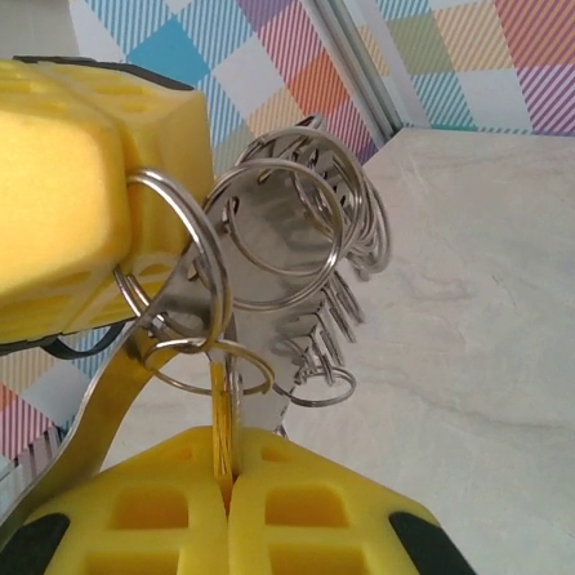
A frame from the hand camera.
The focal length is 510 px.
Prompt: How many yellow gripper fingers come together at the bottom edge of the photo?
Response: Two

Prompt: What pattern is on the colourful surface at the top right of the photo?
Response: It has multicoloured checks, some plain and some filled with diagonal stripes.

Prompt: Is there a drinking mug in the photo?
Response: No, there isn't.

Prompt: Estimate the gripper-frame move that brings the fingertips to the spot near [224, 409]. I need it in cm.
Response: left: 0.0 cm / up: 1.8 cm / back: 0.6 cm

